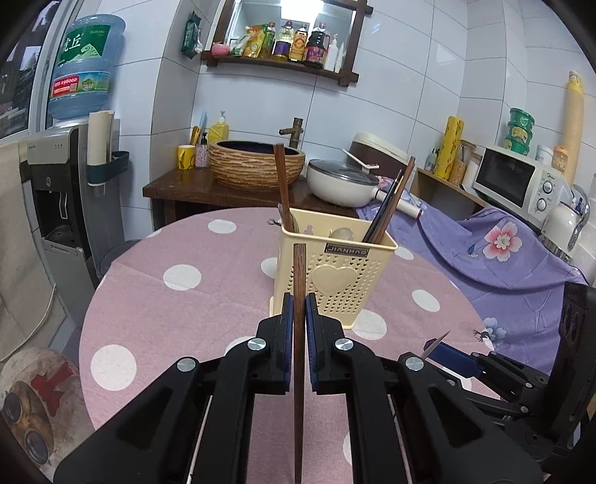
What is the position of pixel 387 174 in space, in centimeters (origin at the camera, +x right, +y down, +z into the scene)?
(40.6, -29.9, 95.2)

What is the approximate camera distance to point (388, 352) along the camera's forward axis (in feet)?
0.983

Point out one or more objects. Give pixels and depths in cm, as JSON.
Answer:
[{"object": "holder", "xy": [337, 276], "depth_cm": 27.3}]

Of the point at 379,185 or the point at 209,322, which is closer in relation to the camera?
the point at 209,322

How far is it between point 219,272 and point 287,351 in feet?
1.120

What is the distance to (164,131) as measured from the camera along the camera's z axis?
0.727 m

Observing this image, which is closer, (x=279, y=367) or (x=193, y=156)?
(x=279, y=367)

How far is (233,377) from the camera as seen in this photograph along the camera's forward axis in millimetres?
60

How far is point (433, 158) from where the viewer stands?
1.098 metres

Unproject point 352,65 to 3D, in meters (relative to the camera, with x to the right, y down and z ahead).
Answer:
(0.267, -0.858, 0.862)

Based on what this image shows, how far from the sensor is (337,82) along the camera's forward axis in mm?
936

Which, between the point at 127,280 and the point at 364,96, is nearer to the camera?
the point at 127,280

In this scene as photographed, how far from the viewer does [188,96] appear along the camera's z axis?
83.2 cm

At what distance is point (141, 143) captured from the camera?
64.3 cm

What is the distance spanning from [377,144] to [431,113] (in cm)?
53.1

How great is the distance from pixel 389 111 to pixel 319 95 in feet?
1.265

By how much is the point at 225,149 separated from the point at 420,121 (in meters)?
1.071

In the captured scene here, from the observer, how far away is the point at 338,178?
0.743 meters
